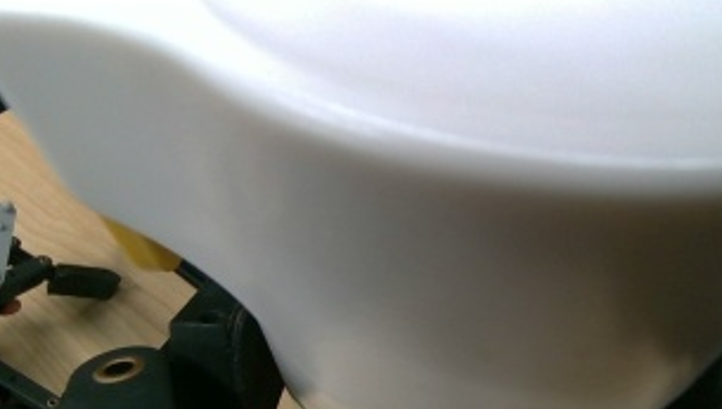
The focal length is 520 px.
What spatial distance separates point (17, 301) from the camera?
0.339 meters

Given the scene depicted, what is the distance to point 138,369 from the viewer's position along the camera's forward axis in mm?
68

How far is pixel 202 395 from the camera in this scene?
73 millimetres

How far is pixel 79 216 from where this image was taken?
43.3cm

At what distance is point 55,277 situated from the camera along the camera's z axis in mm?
343

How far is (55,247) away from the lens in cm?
41.1
